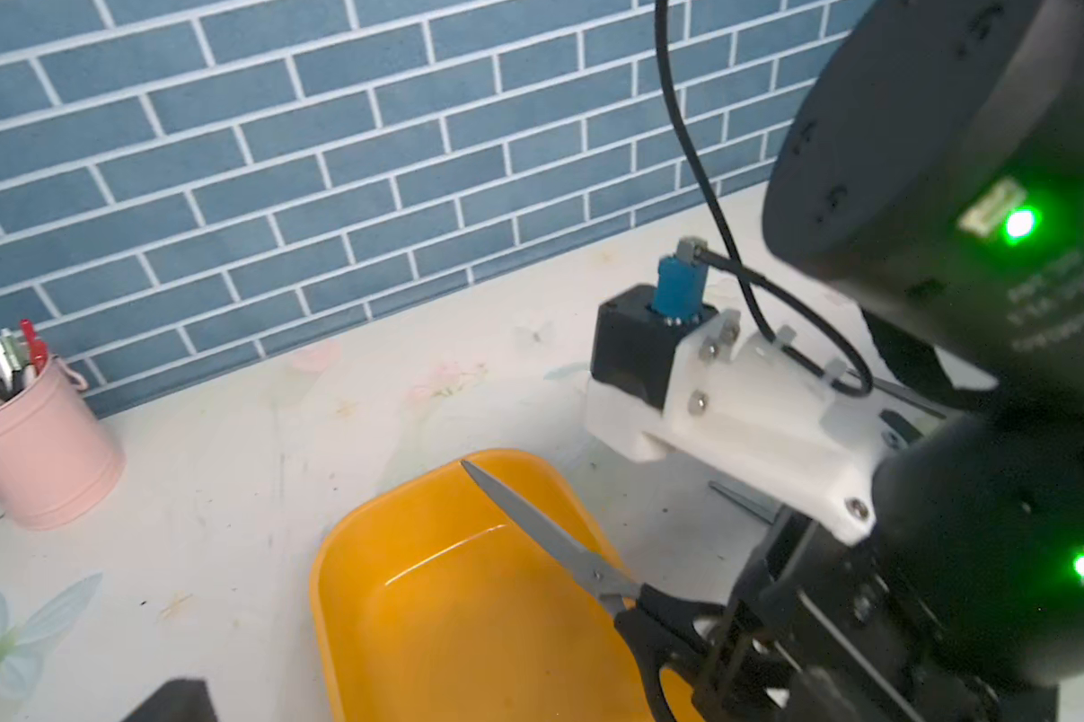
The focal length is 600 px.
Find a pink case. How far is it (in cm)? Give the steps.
Location: (39, 450)
Endpoints: (3, 404), (61, 525)
Apparent span = sqrt((61 - 3)^2 + (525 - 404)^2) = 134 px
True span ≈ 10.9 cm
Distance = focal length * true span / apparent span = 600 * 10.9 / 134 = 48.8 cm
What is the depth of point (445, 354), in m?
0.589
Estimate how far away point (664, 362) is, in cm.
16.9
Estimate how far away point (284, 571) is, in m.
0.435
